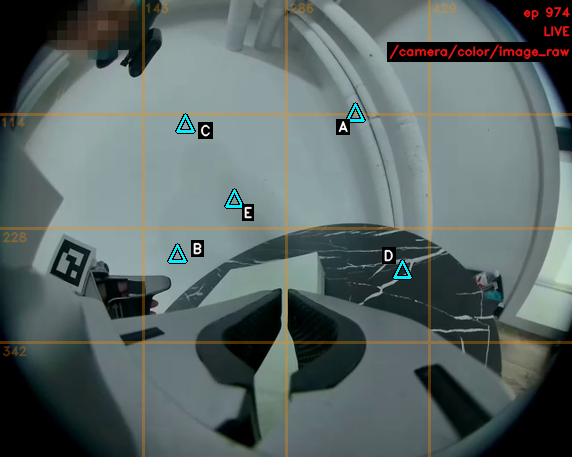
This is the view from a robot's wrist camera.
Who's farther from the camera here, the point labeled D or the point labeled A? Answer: The point labeled A.
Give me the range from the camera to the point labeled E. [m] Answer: 0.600 m.
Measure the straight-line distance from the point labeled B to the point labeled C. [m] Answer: 0.623 m.
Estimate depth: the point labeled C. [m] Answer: 0.460 m.
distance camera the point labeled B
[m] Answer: 0.522 m.
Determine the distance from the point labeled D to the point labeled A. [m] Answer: 0.644 m.
